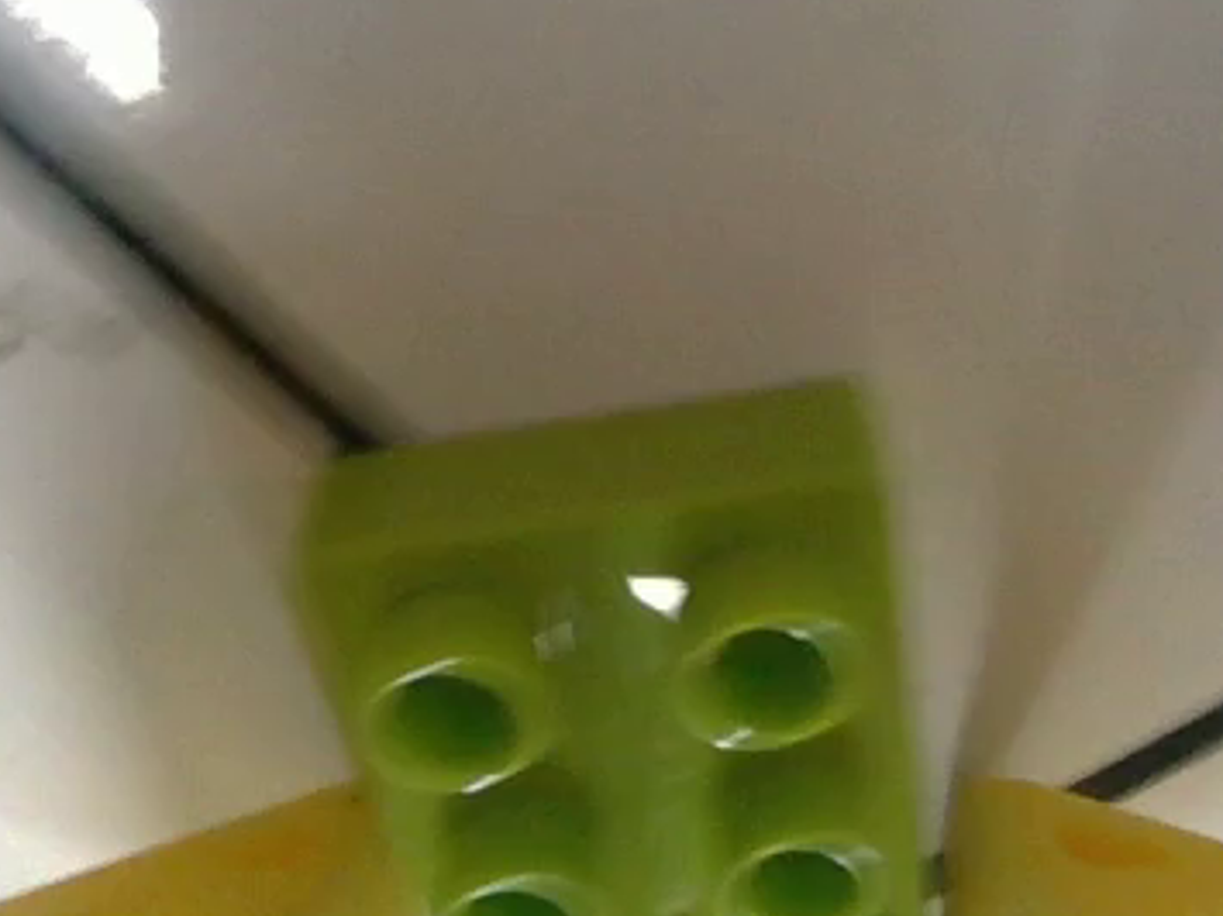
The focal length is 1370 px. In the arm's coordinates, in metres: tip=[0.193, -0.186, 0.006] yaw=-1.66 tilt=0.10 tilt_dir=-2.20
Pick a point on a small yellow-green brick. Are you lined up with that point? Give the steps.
Small yellow-green brick: at (601, 680)
Where the gripper would land: (682, 837)
Error right in the picture ~ -0.006 m
Error up in the picture ~ 0.022 m
Picture right, in the arm's axes = (cos(yaw), sin(yaw)) = (cos(-1.66), sin(-1.66)) = (-0.089, -0.996)
Picture up, in the arm's axes = (-sin(yaw), cos(yaw)) = (0.996, -0.089)
Move = error right * picture right + error up * picture up = -0.006 * (-0.089, -0.996) + 0.022 * (0.996, -0.089) = (0.022, 0.004) m
Target = tip + move = (0.193, -0.186) + (0.022, 0.004) = (0.215, -0.182) m
Length of the move = sqrt(0.022**2 + 0.004**2) = 0.022 m
Lined up (within 0.02 m)? 0.022 >= 0.02, so no
